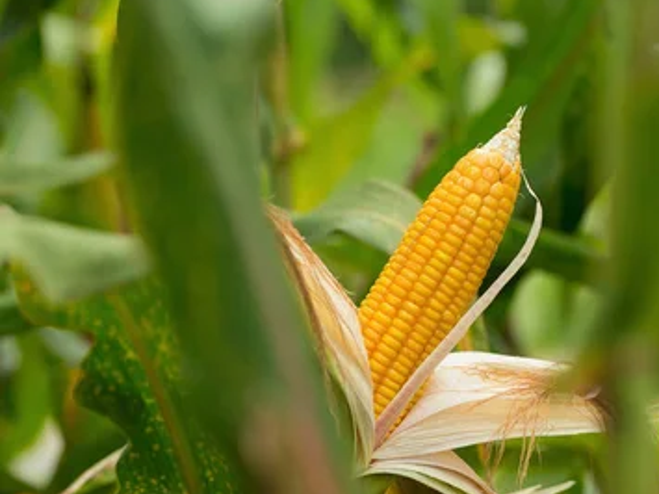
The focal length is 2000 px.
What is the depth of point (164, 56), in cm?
72.0
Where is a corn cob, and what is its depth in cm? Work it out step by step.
Position in the image: (440, 260)
Opposite edges: (374, 405), (518, 112)
Size in pixels = √((518 − 374)² + (405 − 112)²) = 326 px
Actual size ≈ 18.4 cm
Depth = focal length × actual size / size in pixels = 2000 × 18.4 / 326 = 112.9 cm
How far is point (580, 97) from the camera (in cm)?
164.7
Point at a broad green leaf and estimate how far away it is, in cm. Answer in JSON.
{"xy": [201, 156], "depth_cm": 72.4}
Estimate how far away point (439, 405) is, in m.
1.120
